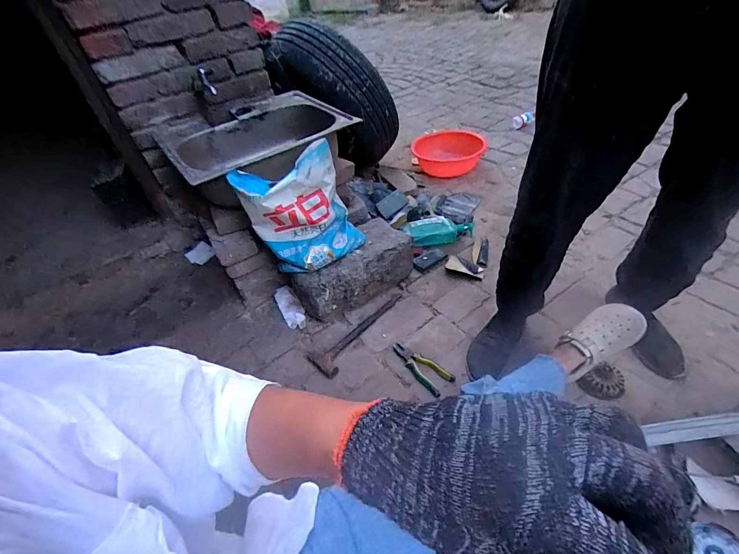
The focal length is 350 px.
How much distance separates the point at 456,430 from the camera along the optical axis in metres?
0.173

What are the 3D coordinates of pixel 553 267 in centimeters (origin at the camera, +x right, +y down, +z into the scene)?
(40.7, -2.0, 77.4)

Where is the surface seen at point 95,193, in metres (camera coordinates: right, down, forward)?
(-1.082, -0.328, 1.384)

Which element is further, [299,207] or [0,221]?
[0,221]

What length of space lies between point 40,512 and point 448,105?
2757 mm

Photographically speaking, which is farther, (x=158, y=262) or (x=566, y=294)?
(x=158, y=262)

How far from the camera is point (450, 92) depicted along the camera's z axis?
2.581 m

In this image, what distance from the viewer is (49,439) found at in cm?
19.6

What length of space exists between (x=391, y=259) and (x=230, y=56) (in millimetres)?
883

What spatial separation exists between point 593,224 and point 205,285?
150.6cm

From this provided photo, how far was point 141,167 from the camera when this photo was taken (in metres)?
1.277

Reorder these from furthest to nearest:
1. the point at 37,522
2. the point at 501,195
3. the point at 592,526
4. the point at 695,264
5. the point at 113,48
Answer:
the point at 501,195 → the point at 113,48 → the point at 695,264 → the point at 37,522 → the point at 592,526

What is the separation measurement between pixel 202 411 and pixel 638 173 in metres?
1.880

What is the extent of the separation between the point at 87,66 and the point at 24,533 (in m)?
1.397

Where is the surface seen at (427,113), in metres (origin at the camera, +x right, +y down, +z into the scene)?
(0.401, -1.140, 2.450)

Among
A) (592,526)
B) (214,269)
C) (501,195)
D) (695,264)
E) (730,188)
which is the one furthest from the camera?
(501,195)

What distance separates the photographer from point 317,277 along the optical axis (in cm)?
103.7

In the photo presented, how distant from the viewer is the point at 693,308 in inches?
40.39

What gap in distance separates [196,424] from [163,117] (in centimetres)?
121.4

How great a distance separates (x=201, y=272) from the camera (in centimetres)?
136.2

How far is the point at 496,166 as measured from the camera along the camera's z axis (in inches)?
68.50

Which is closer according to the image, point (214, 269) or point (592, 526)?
point (592, 526)

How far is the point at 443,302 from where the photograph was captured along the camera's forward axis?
1.165m
